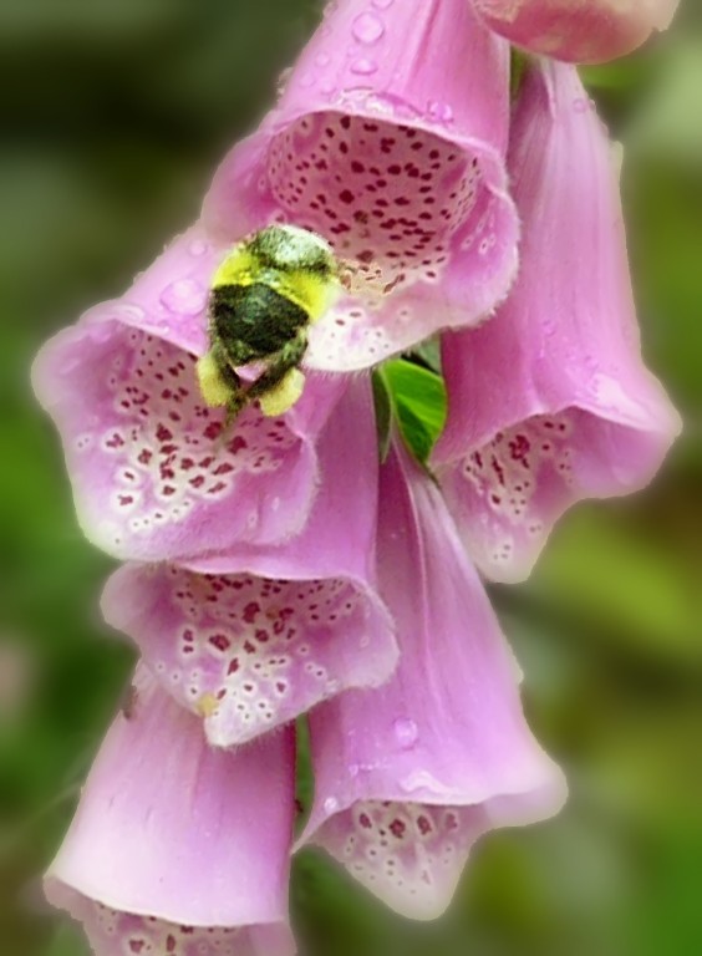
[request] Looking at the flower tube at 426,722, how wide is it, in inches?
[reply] Approximately 0.9 inches.
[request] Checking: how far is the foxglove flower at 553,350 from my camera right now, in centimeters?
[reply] Maybe 20.4 centimeters.
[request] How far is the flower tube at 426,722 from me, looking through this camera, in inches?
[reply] Approximately 8.5 inches.
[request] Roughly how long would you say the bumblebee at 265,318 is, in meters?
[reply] around 0.018 meters
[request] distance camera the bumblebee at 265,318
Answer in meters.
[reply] 0.184 meters, roughly.
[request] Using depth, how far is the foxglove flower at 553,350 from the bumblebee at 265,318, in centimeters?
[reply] roughly 3.3 centimeters
